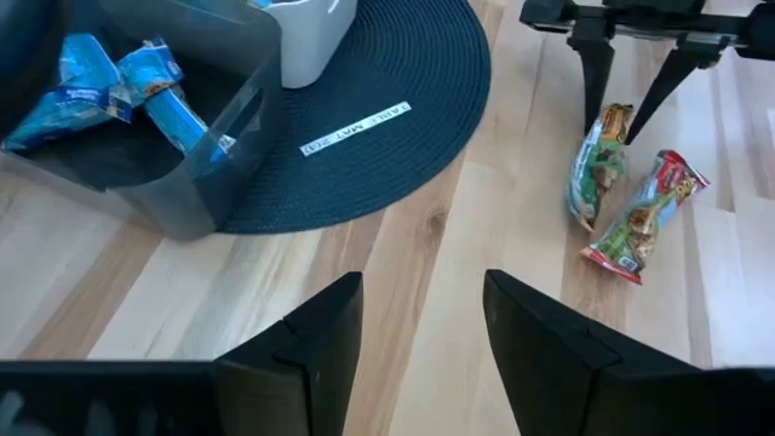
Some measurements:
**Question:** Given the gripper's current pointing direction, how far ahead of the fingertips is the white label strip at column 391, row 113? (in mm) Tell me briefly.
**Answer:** Looks like 234 mm.

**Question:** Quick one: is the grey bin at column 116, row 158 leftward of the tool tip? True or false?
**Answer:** True.

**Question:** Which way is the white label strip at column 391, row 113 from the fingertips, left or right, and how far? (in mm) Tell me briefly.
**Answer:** Best guess: 10 mm to the left.

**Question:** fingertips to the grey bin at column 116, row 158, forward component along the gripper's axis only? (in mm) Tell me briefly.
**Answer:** 176 mm from the fingertips.

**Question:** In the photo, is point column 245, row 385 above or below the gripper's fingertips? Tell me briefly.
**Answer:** Point column 245, row 385 appears below the gripper's fingertips in the photo.

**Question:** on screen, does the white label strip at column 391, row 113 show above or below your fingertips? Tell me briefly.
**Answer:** In the image, the white label strip at column 391, row 113 is above the fingertips.

